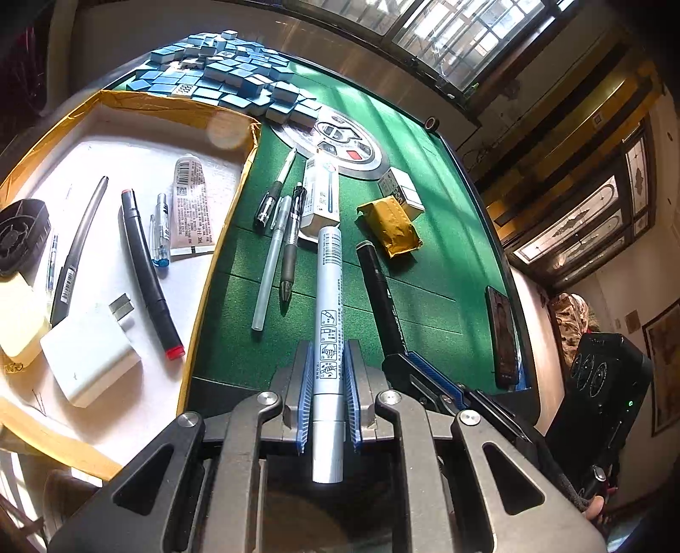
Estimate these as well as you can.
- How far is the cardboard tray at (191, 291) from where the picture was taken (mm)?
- About 170 mm
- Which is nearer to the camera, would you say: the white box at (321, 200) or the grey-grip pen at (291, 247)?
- The grey-grip pen
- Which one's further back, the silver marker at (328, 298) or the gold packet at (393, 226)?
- The gold packet
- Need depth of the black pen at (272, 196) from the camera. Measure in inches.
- About 9.8 in
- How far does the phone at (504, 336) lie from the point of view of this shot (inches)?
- About 13.4 in
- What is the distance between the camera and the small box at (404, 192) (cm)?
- About 33.0 cm
